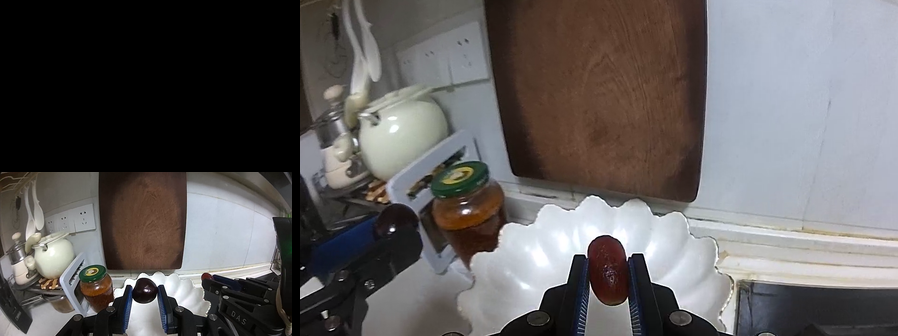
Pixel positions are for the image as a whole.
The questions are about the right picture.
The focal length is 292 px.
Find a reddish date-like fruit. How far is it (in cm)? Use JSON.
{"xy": [608, 269], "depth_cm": 11.3}
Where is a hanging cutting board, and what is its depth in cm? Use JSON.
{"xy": [599, 39], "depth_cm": 27.7}
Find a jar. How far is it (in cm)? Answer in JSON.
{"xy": [467, 211], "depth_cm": 32.4}
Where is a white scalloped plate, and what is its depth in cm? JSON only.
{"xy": [529, 261], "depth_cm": 36.1}
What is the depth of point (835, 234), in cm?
31.1
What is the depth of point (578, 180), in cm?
38.0
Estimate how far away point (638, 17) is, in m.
0.251
